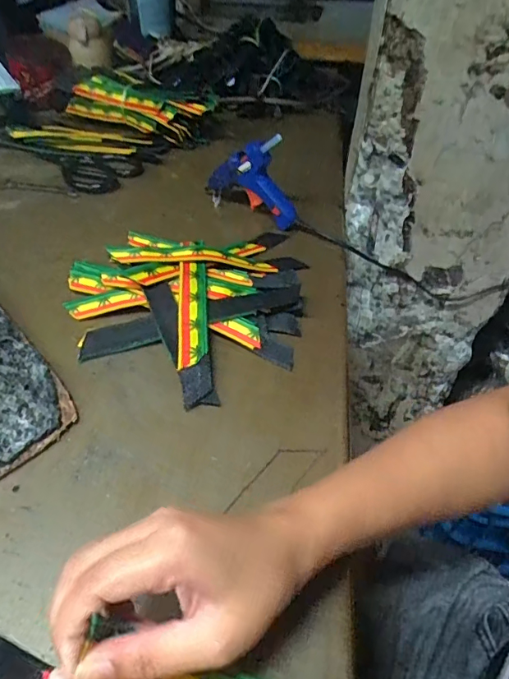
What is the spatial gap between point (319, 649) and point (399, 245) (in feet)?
1.444

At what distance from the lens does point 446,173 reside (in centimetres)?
49.5

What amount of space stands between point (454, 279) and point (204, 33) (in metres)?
1.105

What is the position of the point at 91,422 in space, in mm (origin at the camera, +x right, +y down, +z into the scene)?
(-133, 67, 385)

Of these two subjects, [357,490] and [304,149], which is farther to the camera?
[304,149]

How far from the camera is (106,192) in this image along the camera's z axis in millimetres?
670

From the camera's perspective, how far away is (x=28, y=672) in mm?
209

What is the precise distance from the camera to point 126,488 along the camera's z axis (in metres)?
0.343

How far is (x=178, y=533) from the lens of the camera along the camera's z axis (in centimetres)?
21.3

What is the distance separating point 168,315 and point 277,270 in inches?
5.57

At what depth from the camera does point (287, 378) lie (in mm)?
422

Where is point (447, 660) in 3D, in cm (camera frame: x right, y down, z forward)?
(15.2, 25.4, 37.3)

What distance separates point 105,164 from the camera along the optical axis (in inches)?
28.49

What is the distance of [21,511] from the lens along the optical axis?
1.078ft

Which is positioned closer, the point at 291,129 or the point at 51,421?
the point at 51,421

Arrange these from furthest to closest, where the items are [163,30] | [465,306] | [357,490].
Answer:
1. [163,30]
2. [465,306]
3. [357,490]

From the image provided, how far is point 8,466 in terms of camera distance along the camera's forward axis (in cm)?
34.7

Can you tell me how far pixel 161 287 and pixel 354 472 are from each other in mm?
268

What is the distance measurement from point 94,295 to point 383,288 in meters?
0.357

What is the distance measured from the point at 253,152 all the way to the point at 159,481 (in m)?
0.405

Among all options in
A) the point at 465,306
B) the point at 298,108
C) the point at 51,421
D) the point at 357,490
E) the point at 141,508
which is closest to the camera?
the point at 357,490

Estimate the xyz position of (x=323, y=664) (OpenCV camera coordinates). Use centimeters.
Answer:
(3.9, 18.4, 26.8)

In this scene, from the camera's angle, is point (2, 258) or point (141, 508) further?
point (2, 258)
